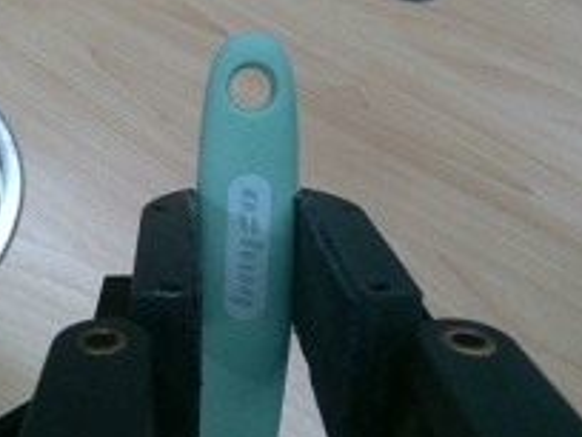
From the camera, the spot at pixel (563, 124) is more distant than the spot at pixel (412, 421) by 275 millimetres.
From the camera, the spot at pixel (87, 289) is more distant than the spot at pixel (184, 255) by 188 millimetres.
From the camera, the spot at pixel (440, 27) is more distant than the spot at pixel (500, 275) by 52 millimetres.
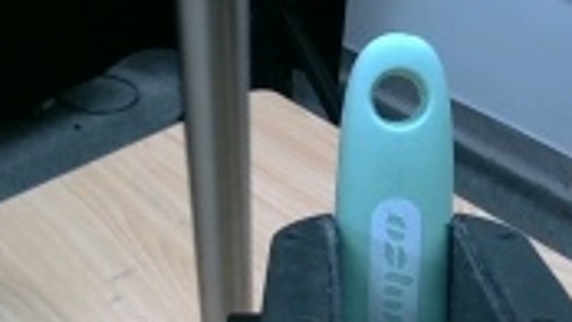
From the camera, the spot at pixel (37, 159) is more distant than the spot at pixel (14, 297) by 1196 millimetres.
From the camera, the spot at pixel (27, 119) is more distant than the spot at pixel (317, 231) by 1774 millimetres.
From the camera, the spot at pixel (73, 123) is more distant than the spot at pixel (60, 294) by 1314 millimetres.
